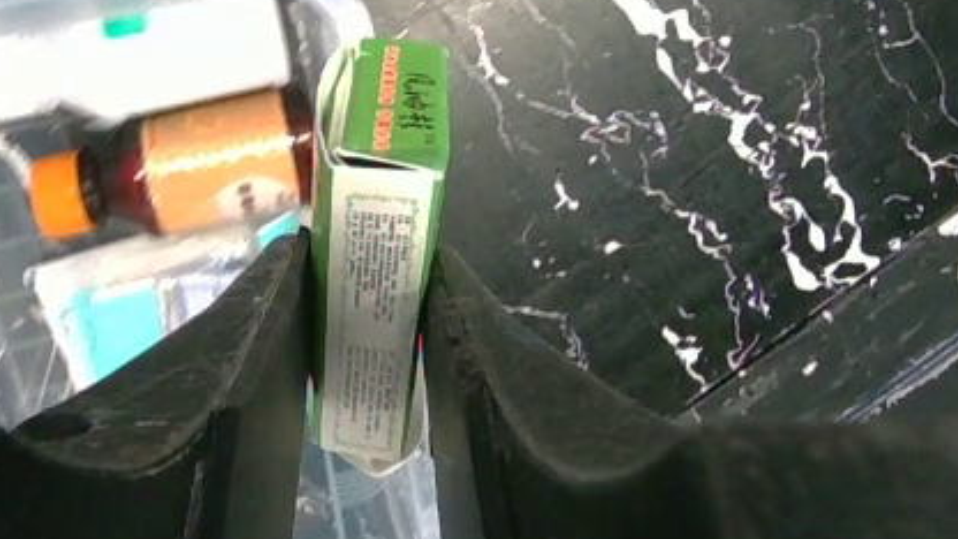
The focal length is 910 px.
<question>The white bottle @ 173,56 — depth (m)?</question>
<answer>0.285 meters.</answer>
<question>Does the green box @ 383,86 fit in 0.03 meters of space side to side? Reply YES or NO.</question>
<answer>YES.</answer>
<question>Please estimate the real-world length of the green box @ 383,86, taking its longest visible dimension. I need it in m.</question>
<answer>About 0.066 meters, I think.</answer>
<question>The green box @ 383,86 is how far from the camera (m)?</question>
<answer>0.124 meters or so.</answer>
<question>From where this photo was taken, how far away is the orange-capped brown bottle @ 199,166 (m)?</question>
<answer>Roughly 0.301 meters.</answer>
